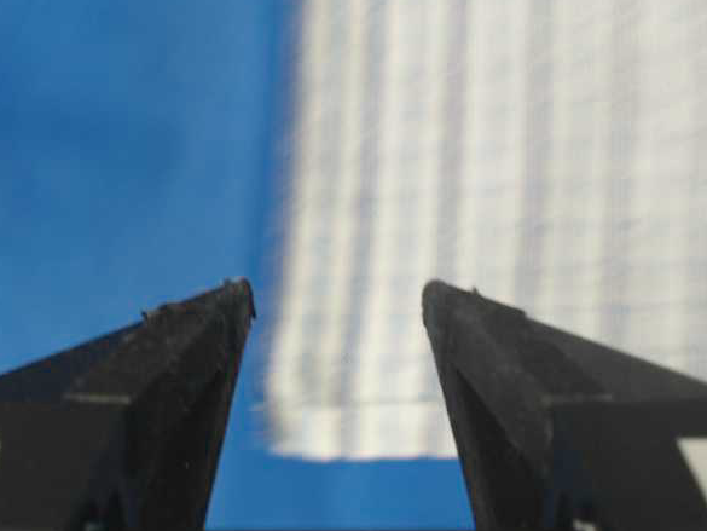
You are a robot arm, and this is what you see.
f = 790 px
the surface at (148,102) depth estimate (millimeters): 267
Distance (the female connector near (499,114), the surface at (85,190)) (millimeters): not in frame
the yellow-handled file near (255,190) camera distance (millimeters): yellow-handled file not found
